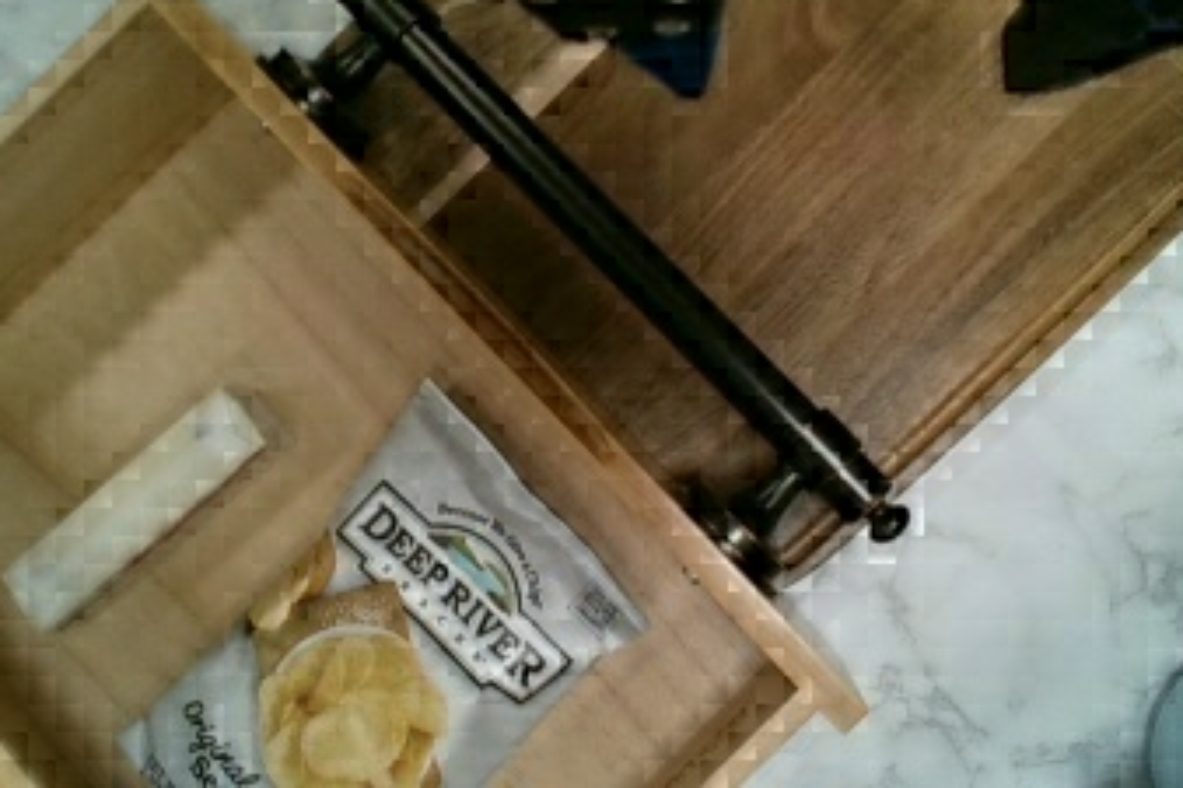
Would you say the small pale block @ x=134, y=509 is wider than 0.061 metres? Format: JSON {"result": false}
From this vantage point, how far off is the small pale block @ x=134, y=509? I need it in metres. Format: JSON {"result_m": 0.418}
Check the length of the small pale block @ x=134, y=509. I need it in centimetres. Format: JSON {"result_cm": 11.6}
